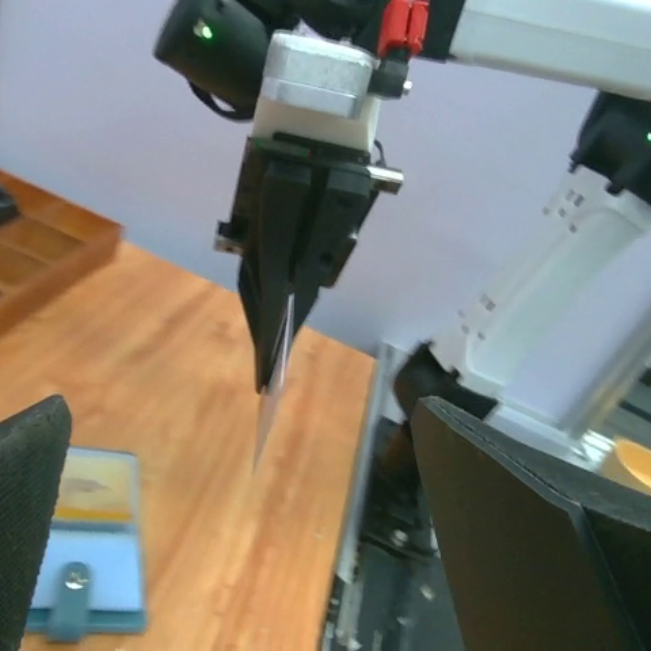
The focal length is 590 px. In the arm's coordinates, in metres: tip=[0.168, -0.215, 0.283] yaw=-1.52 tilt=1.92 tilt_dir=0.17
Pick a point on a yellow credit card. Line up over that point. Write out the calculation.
Yellow credit card: at (96, 484)
Spot straight below the gripper: below the picture
Error right in the picture ≈ -0.039 m
Error up in the picture ≈ 0.207 m
Picture right, in the arm's axes = (cos(yaw), sin(yaw)) = (cos(-1.52), sin(-1.52)) = (0.051, -0.999)
Picture up, in the arm's axes = (-sin(yaw), cos(yaw)) = (0.999, 0.051)
Move = error right * picture right + error up * picture up = -0.039 * (0.051, -0.999) + 0.207 * (0.999, 0.051) = (0.205, 0.050) m
New position = tip + move = (0.168, -0.215) + (0.205, 0.050) = (0.373, -0.165) m
Length of the move = sqrt(0.205^2 + 0.050^2) = 0.211 m
Already lined up (within 0.02 m)? 0.211 >= 0.02, so no
